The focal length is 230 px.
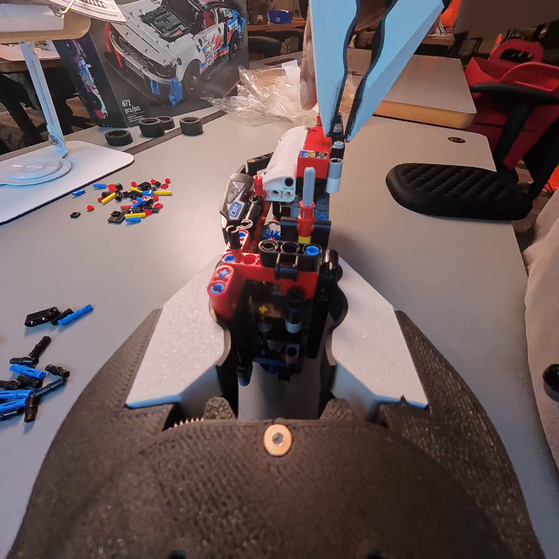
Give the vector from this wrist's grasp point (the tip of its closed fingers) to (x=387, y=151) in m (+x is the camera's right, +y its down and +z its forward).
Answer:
(0.210, -0.233, 0.302)

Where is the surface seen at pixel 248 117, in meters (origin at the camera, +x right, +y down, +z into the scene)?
(-0.073, -0.379, 0.547)

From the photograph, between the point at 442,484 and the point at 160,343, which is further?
the point at 160,343

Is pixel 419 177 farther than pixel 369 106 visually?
Yes

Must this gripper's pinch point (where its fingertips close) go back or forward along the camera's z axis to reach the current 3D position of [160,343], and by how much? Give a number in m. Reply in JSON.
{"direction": "back", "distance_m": 0.076}

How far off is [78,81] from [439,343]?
697 mm

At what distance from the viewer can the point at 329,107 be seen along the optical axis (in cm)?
12.8

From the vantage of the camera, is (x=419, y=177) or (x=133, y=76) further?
(x=133, y=76)

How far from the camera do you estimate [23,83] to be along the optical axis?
1.31m

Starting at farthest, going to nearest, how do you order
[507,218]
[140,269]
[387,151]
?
[387,151] → [507,218] → [140,269]

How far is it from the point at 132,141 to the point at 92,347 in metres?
0.43

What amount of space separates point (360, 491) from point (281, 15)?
14.105 ft

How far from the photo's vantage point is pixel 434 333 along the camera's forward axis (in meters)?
0.20

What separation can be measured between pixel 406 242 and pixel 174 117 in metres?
0.58

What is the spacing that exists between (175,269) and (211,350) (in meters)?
0.18

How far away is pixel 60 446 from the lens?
0.171 ft

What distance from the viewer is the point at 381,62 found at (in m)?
0.12

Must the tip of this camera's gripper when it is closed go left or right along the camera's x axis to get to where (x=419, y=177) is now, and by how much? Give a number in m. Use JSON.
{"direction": "right", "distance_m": 0.206}

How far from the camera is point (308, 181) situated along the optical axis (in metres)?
0.10

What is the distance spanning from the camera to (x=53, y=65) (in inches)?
44.03

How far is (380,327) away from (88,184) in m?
0.43

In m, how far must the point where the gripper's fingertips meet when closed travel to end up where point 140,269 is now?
0.16

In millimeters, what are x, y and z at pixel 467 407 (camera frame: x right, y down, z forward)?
(48, 33, 60)

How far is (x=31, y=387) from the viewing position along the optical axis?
0.521 ft

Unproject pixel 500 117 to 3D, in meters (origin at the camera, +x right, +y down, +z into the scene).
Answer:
(0.762, -0.560, 0.809)

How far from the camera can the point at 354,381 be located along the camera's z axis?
0.07 metres

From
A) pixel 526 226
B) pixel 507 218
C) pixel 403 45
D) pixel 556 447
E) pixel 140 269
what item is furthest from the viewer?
pixel 526 226
